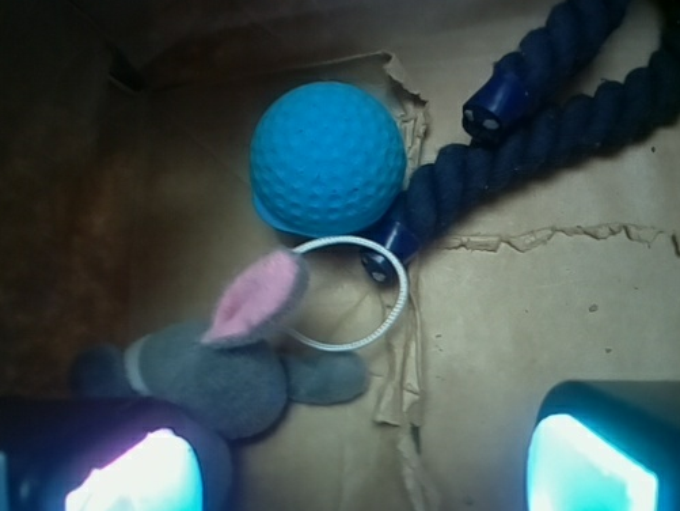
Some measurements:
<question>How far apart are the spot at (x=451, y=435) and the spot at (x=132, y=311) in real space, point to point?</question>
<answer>10.4 cm</answer>
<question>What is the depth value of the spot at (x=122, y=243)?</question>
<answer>14.3 cm</answer>
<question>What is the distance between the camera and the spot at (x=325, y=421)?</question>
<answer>11.9 cm</answer>
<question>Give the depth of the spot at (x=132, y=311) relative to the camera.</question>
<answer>14.1 cm</answer>
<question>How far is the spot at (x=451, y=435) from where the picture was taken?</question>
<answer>11.9 cm</answer>
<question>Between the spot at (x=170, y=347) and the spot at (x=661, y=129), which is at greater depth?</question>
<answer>the spot at (x=661, y=129)</answer>
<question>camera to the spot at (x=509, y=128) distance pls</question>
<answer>11.7 cm</answer>
